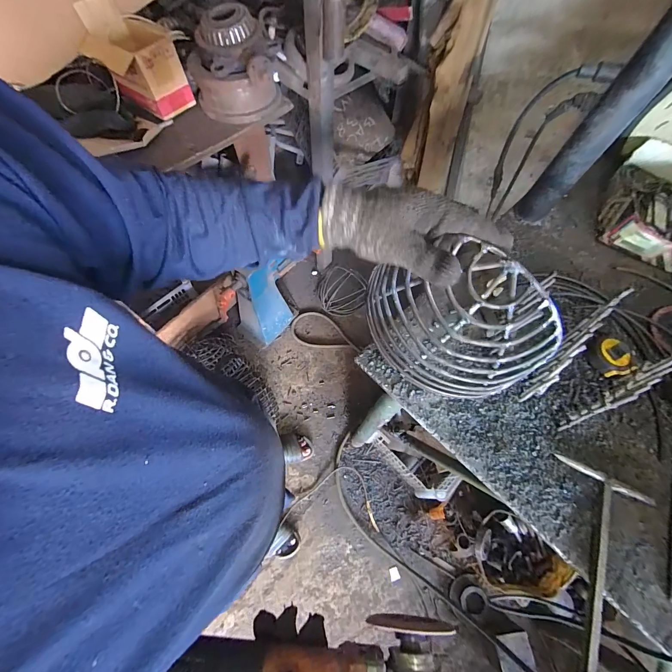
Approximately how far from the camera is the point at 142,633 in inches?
7.91

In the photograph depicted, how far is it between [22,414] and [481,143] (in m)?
1.32

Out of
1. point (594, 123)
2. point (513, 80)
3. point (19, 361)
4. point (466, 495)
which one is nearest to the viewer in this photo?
point (19, 361)

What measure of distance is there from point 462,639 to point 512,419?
997 mm

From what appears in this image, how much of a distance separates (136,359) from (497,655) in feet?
4.24

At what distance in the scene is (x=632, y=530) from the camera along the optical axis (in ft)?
1.29

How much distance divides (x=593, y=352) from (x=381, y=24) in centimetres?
105.8

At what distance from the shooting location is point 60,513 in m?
0.16

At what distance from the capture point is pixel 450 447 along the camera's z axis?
1.375 ft

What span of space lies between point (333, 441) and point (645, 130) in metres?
1.18

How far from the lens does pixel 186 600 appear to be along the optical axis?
0.23 metres

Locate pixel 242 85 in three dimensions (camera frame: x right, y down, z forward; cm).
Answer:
(-23.4, -62.9, 82.3)

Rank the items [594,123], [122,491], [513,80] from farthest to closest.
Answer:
[513,80]
[594,123]
[122,491]

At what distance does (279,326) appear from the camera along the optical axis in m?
1.43

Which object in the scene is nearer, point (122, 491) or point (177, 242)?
point (122, 491)

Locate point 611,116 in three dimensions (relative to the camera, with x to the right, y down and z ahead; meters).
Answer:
(0.351, -0.279, 0.418)

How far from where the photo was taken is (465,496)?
3.656 ft

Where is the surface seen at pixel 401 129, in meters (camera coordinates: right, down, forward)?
(0.263, -0.837, 1.328)

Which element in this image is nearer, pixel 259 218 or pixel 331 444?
pixel 259 218

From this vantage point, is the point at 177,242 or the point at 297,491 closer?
the point at 177,242

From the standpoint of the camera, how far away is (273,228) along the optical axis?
32.7cm

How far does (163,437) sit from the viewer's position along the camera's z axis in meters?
0.22

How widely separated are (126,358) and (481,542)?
3.730 feet
